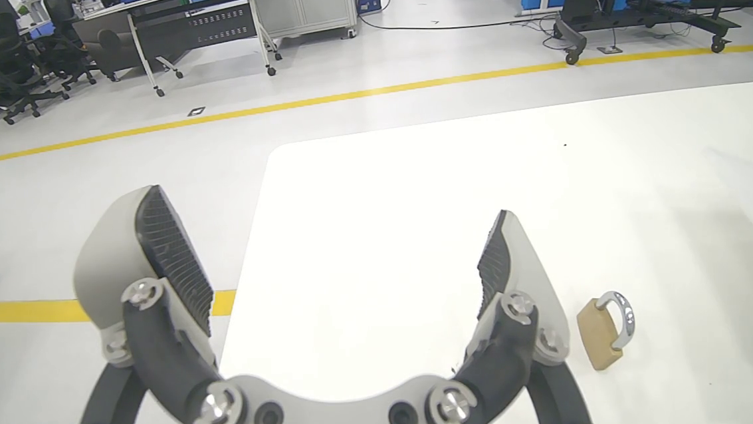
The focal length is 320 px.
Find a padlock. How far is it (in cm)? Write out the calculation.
Position in the image: (599, 338)
Opposite edges: (596, 300), (620, 357)
Span in the image = √((620 − 596)² + (357 − 300)²) = 62 px
True span ≈ 4.1 cm
Depth = focal length × true span / span in the image = 320 × 4.1 / 62 = 21.2 cm
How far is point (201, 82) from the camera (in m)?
2.82
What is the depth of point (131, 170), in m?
1.98
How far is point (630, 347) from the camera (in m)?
0.24
